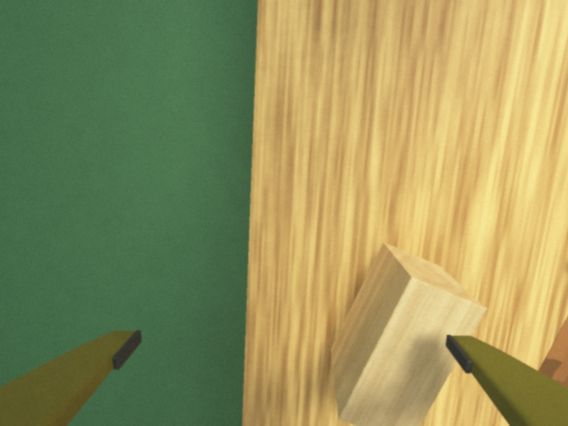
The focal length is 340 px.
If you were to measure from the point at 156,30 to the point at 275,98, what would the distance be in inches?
40.70

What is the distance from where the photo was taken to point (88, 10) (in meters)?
1.01

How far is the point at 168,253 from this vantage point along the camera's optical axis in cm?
113.7

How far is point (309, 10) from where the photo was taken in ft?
0.52

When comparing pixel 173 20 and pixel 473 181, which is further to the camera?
pixel 173 20

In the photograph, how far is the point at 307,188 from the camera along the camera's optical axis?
0.17m

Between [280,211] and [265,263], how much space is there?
3.0cm

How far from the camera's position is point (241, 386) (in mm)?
1211

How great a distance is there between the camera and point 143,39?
3.341 feet

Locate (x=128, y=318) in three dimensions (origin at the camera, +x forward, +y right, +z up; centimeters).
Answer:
(119.0, -52.7, -36.0)

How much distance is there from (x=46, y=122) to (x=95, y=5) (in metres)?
0.37

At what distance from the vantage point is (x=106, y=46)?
103.0 centimetres

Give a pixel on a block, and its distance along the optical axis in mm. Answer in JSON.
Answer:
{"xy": [399, 340], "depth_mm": 132}

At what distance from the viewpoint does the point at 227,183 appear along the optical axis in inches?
42.48

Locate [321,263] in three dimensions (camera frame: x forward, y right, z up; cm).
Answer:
(18.1, 2.1, -2.7)

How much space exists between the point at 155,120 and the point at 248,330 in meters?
1.00
